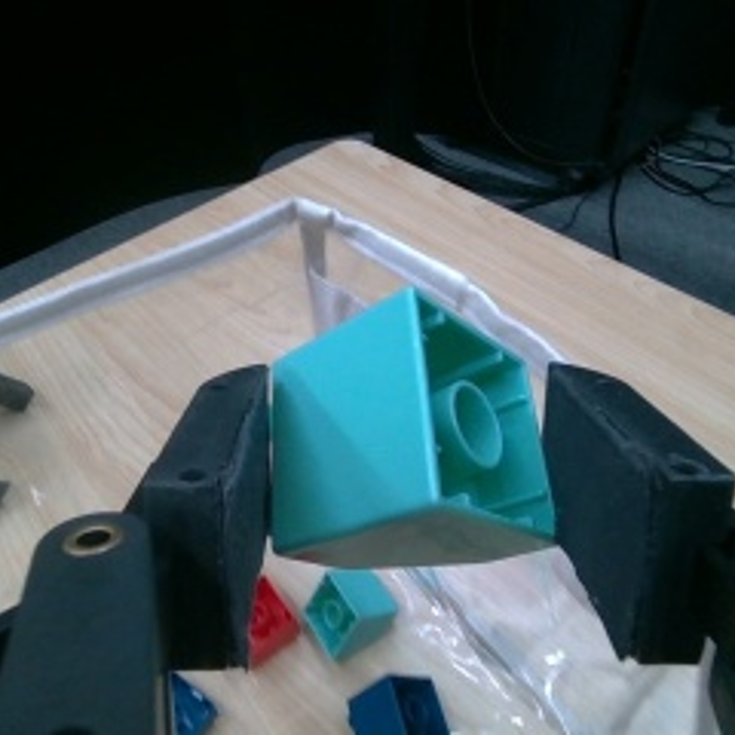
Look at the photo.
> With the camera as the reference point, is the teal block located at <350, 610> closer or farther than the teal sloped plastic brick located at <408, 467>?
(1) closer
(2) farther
(2) farther
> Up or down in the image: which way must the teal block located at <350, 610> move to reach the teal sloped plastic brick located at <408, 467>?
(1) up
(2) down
(1) up
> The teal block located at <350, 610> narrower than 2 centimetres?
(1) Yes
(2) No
(2) No
